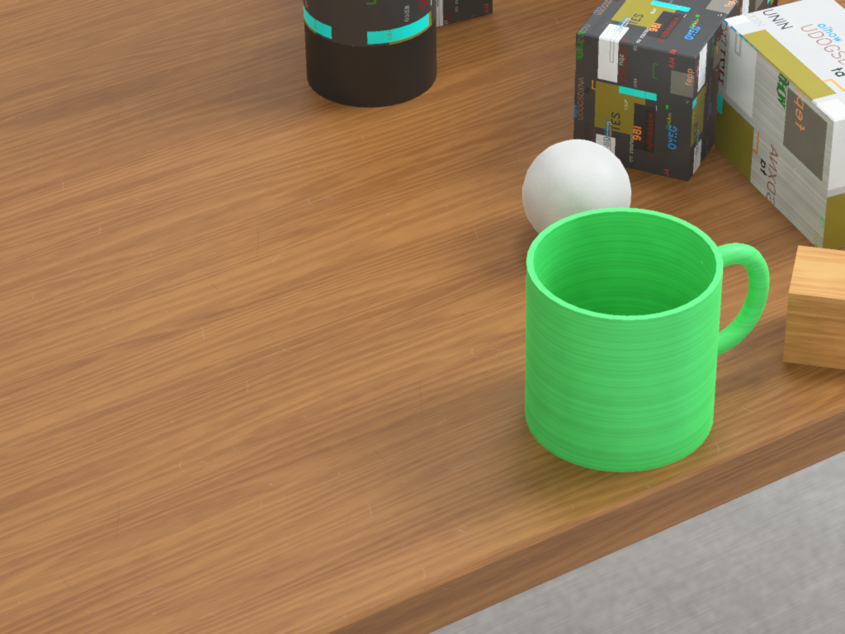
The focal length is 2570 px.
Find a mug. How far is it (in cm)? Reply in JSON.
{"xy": [634, 363], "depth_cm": 116.5}
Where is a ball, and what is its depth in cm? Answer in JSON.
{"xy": [573, 182], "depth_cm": 131.4}
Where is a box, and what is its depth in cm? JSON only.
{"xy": [653, 80], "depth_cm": 137.5}
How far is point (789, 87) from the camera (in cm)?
133.1
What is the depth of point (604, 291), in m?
1.25
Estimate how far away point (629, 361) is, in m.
1.16
